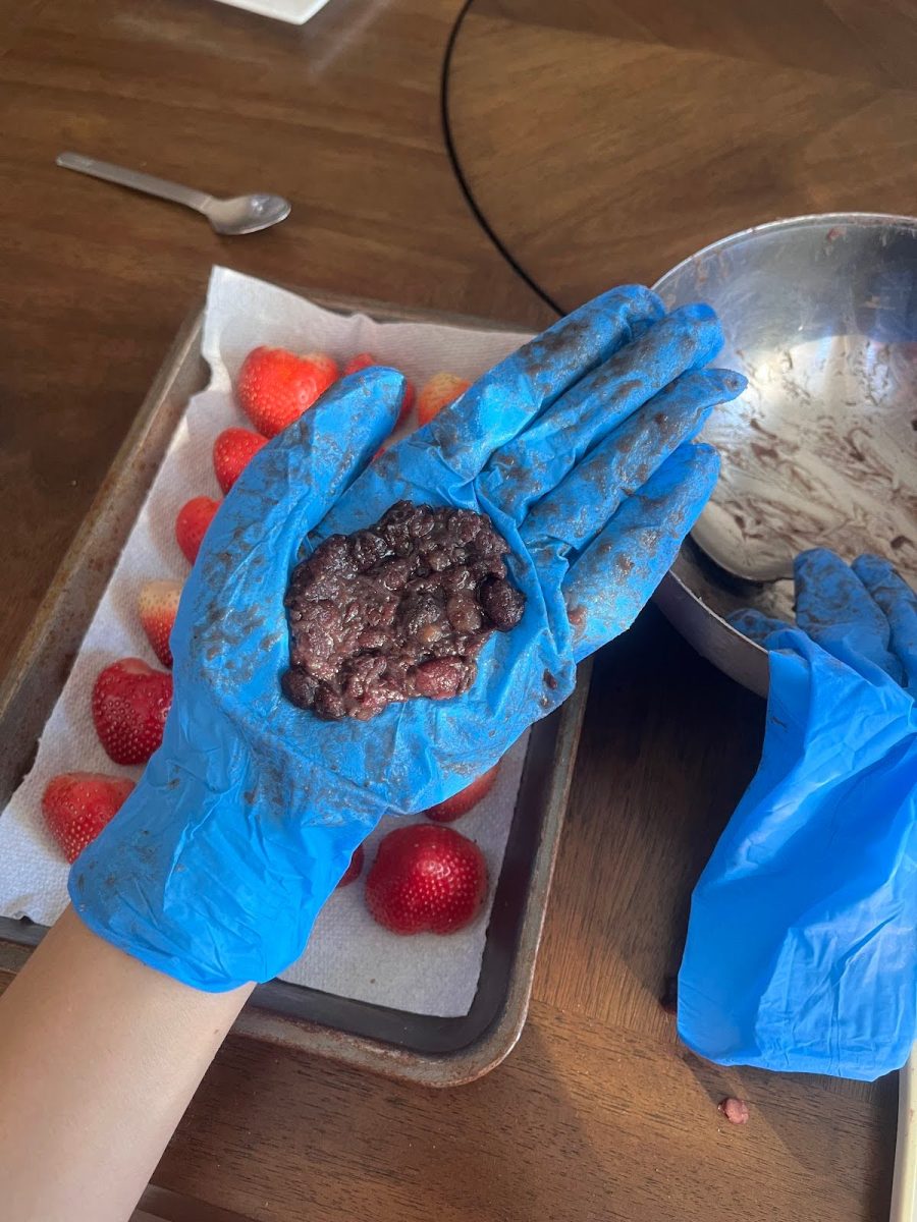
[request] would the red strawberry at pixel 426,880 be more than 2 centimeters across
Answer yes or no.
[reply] Yes
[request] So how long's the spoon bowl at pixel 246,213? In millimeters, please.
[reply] Approximately 40 millimeters
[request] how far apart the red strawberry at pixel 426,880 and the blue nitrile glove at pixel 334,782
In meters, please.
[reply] Approximately 0.062 meters
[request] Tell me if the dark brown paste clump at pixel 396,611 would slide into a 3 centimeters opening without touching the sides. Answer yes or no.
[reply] No
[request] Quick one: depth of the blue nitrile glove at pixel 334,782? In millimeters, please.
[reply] Approximately 347 millimeters
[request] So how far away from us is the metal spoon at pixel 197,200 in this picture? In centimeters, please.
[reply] Approximately 55.2 centimeters
